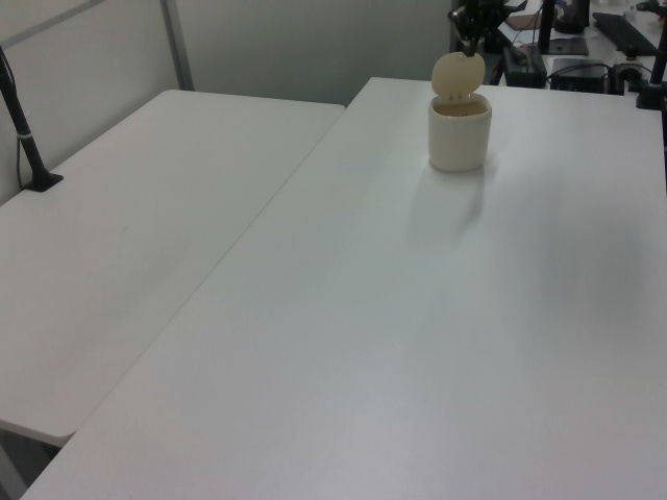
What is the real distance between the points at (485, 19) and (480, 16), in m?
0.019
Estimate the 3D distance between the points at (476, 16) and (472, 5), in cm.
2.1
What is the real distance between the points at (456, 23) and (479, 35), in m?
0.071
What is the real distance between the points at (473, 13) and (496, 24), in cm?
6.9
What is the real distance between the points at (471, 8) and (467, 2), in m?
0.015
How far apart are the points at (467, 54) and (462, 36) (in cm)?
5.1
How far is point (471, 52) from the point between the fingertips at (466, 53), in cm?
1.4
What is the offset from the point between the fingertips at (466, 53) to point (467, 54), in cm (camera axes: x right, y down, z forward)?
-0.1, 0.6, -1.3
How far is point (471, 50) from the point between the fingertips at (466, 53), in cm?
1.5
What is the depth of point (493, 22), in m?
1.222
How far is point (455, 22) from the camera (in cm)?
117.9
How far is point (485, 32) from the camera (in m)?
1.233
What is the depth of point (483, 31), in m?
1.223
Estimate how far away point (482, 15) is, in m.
1.192
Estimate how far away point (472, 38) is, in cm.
122.5
